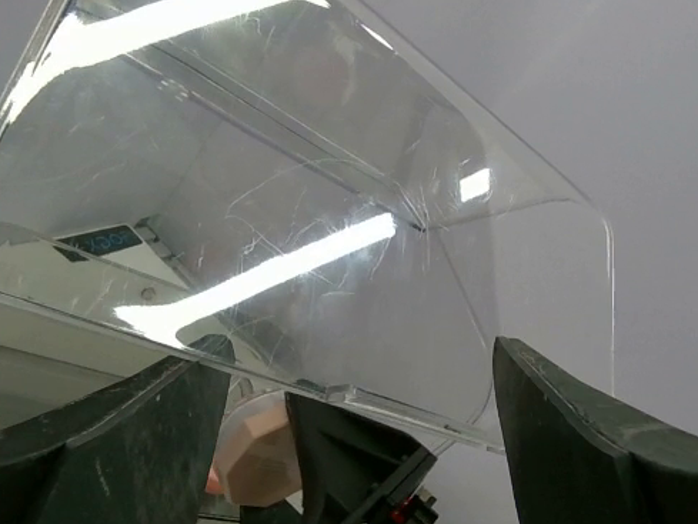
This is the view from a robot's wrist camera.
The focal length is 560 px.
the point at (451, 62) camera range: 0.60 metres
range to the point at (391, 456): 0.27 metres
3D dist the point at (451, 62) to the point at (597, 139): 0.17 metres
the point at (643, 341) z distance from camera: 0.56 metres
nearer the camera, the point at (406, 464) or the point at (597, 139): the point at (406, 464)
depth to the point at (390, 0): 0.61 metres
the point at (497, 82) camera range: 0.58 metres
